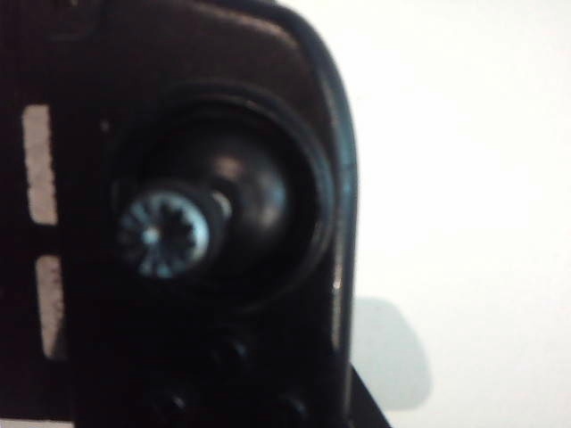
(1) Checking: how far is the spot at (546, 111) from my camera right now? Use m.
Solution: Roughly 0.097 metres from the viewpoint.
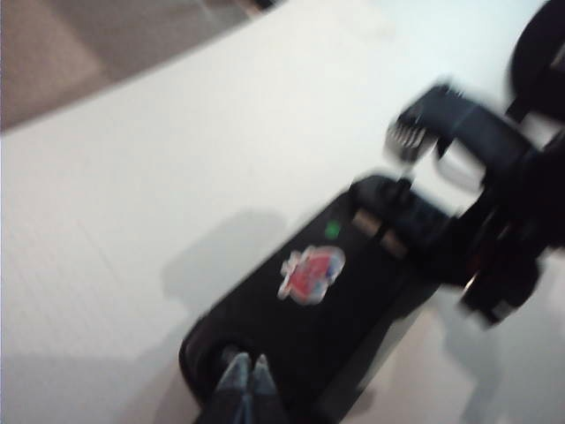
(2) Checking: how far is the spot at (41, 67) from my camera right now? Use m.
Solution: Roughly 1.247 metres from the viewpoint.
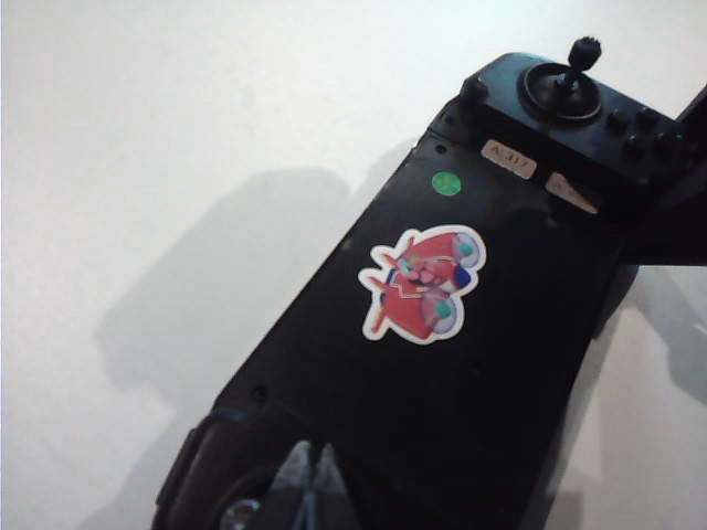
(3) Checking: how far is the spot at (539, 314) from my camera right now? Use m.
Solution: Roughly 0.151 metres from the viewpoint.
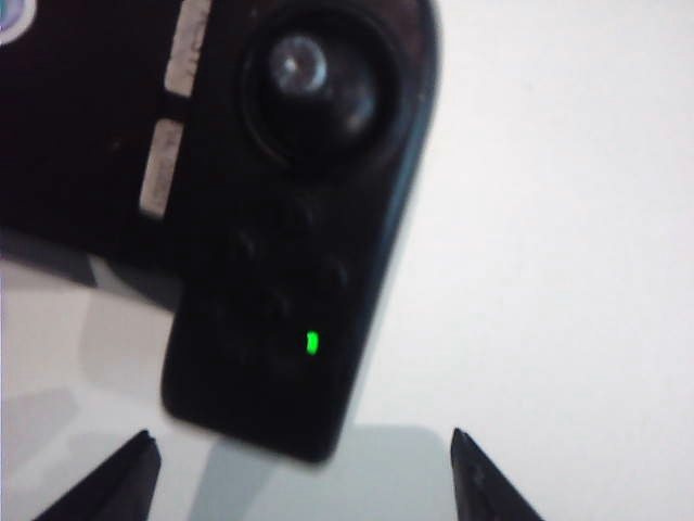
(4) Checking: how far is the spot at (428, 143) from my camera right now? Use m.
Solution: Roughly 0.125 metres from the viewpoint.
